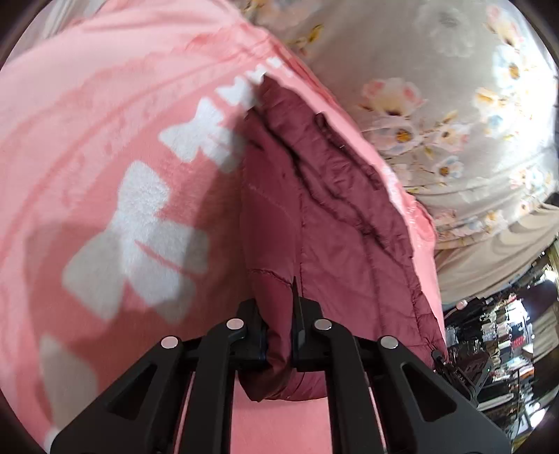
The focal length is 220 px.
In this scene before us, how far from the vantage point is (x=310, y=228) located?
0.22 metres

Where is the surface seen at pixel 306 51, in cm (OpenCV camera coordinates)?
(8.0, -51.2, 47.0)

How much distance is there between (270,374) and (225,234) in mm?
119

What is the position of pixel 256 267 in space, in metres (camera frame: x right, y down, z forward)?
(-0.012, 0.021, 0.109)

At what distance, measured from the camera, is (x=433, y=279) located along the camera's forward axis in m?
0.74

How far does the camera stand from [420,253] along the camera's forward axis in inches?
27.68

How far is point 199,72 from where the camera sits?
0.25 meters

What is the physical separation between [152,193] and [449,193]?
44.32 inches

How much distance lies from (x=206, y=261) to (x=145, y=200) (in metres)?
0.06

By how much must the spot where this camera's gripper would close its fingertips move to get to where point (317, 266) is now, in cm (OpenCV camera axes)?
(3.7, 0.5, 7.4)

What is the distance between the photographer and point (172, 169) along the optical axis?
15.6cm

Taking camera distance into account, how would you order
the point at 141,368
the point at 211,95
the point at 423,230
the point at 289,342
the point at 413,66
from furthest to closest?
the point at 423,230 → the point at 413,66 → the point at 211,95 → the point at 289,342 → the point at 141,368

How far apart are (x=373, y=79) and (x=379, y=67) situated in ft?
0.16

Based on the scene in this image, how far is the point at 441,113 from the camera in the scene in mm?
493

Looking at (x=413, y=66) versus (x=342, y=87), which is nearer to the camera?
(x=413, y=66)

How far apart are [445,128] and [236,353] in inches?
34.55

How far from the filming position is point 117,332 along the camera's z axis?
83 millimetres

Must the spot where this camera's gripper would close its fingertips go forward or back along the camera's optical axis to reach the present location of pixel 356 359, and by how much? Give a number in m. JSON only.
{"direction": "back", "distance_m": 0.074}

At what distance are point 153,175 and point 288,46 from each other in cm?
60.2

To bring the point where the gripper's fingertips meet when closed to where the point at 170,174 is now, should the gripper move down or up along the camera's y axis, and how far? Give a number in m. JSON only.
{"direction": "up", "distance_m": 0.077}

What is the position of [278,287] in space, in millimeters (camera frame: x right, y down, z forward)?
(0, 29, 98)

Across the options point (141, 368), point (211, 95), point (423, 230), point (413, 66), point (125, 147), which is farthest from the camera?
point (423, 230)

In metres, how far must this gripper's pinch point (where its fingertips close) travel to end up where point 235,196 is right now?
0.10

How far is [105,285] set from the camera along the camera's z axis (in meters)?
0.09

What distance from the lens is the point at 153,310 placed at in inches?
4.10

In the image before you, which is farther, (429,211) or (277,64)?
(429,211)

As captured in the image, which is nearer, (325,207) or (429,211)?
(325,207)
